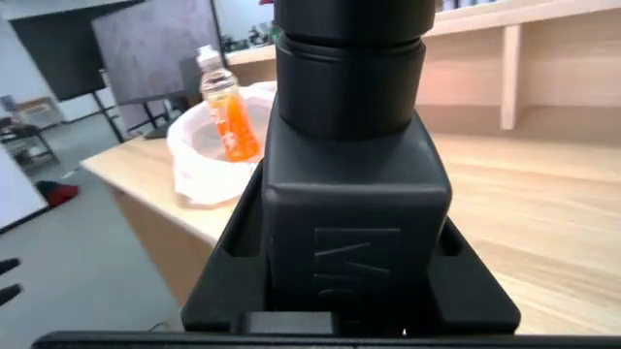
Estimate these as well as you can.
Question: Please tell me the depth of the spot at (527, 95) as seen from the camera. Tell me briefly.
Answer: Looks like 53.1 cm.

Question: Along the viewing direction, how far away is the spot at (363, 89)? Answer in a sentence.
Answer: I'd estimate 6.2 cm.

Question: camera to the spot at (239, 238) distance pls
Tell me briefly.
Answer: About 8.7 cm from the camera.

Question: Estimate depth: the spot at (449, 275). Tell me briefly.
Answer: Roughly 7.4 cm.

Question: the spot at (547, 272) further from lens than the spot at (258, 271)
Answer: yes

Question: How far is the spot at (523, 179) from where the picture was taken? Answer in a sentence.
Answer: It's roughly 37.9 cm from the lens.

